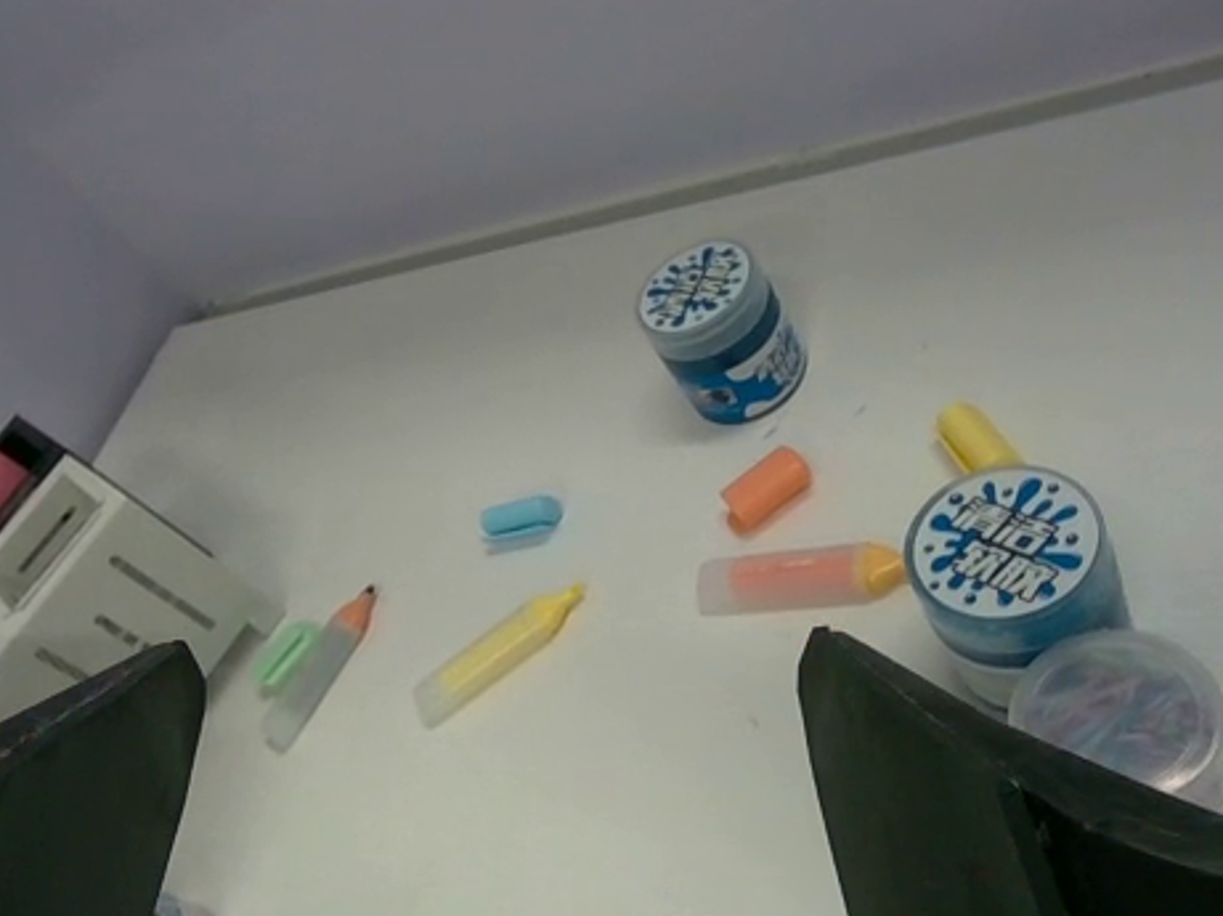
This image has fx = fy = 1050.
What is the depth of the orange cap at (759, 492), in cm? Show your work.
Physical size ≈ 4.3 cm
Edge pixels: (727, 517), (803, 459)
Size in the image = √((803 − 727)² + (517 − 459)²) = 96 px
Distance from the camera = focal length × physical size ÷ size in the image = 1050 × 4.3 ÷ 96 = 47.0 cm
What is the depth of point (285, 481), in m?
0.735
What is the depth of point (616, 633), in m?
0.501
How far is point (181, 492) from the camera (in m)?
0.806
